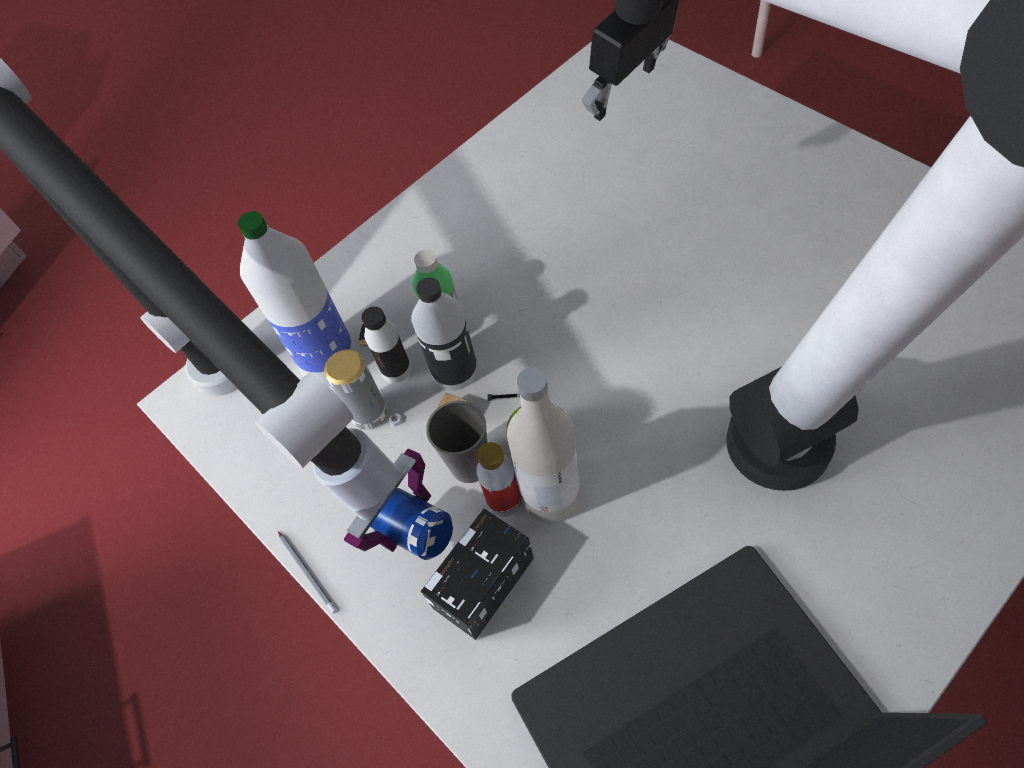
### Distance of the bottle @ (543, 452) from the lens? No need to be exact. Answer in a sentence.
I'd say 35 inches.

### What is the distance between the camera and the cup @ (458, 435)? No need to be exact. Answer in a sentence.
It's roughly 43 inches from the lens.

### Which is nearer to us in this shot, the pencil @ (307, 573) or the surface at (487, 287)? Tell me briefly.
The pencil @ (307, 573), by the look of it.

